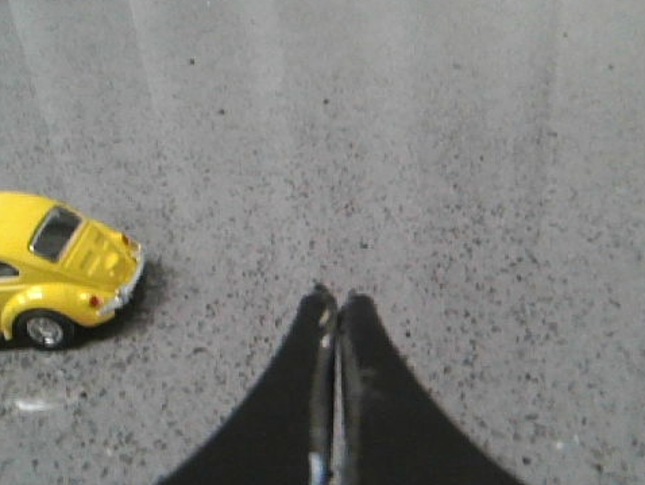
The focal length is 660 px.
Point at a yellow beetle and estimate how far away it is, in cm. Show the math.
Location: (16, 265)
Edge pixels: (11, 337), (27, 195)
Size in the image = sqrt((27 - 11)**2 + (337 - 195)**2) = 143 px
True size ~ 4.9 cm
Distance from the camera = focal length * true size / size in the image = 660 * 4.9 / 143 = 22.6 cm
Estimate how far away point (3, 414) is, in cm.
19.9
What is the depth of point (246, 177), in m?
0.31
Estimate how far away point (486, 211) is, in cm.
27.2
